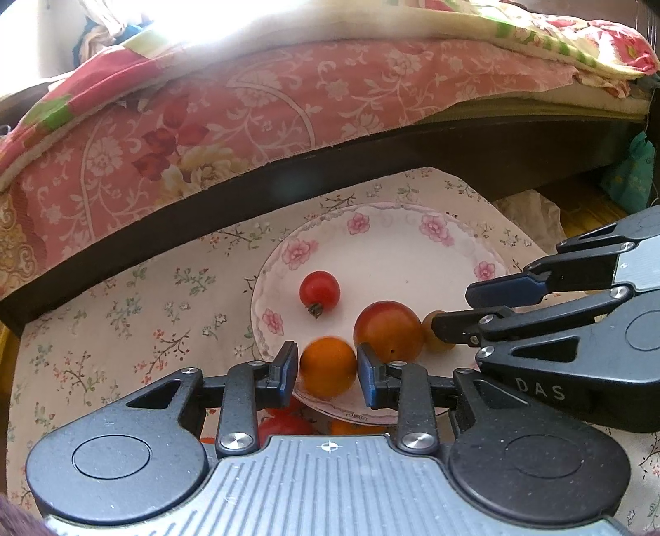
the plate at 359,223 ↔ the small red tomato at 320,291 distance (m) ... 0.080
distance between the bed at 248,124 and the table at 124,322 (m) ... 0.225
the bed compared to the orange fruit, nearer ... orange fruit
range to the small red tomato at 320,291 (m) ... 0.216
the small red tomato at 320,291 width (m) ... 0.029
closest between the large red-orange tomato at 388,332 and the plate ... large red-orange tomato
